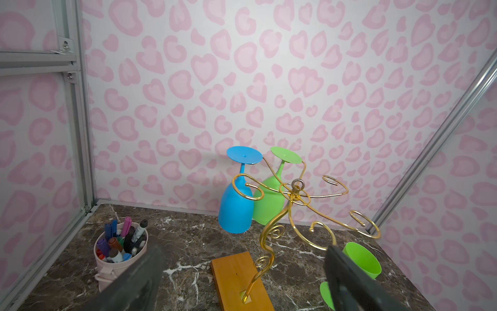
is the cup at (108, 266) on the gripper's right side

Nope

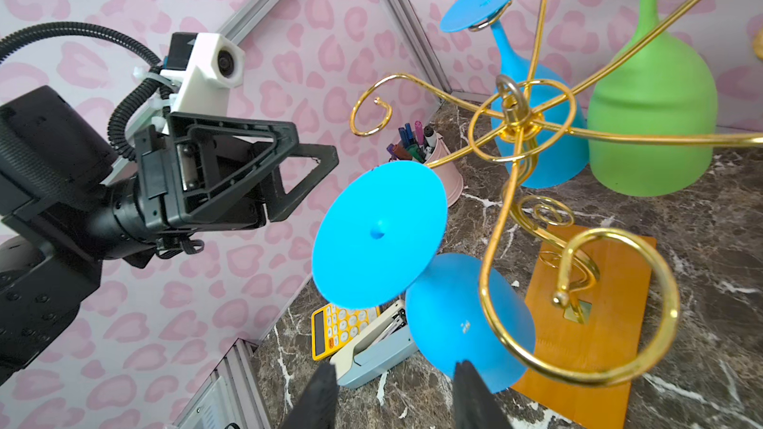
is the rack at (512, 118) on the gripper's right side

Yep

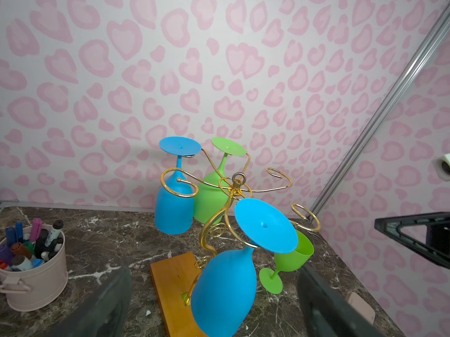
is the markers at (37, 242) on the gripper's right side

Nope

